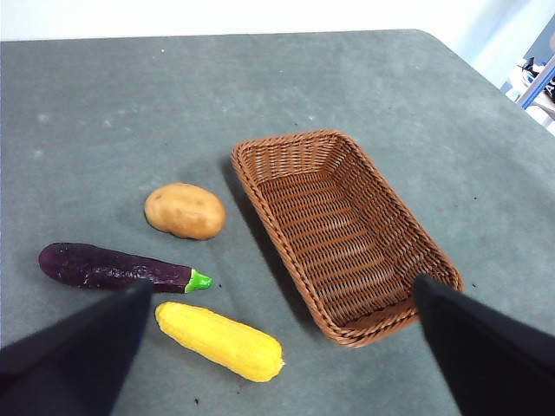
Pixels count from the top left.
Say the depth of the basket near <342, 229>. Report lengths in millimeters. 539
What depth would a depth sensor at the camera report for pixel <171, 101> in millimeters? 632
Give me the direct distance from pixel <115, 85> to the basket near <342, 229>. Report lengths in millimeters. 421
Looking at this photo, is pixel <504, 20> or pixel <416, 257> farther from where the picture was taken? pixel <504, 20>
What distance is pixel <307, 61> from the camera at in millimeters? 820
Looking at this photo, what's the depth of pixel <115, 85> in millimeters? 625
Depth reading at pixel <372, 64> in millimeters? 880
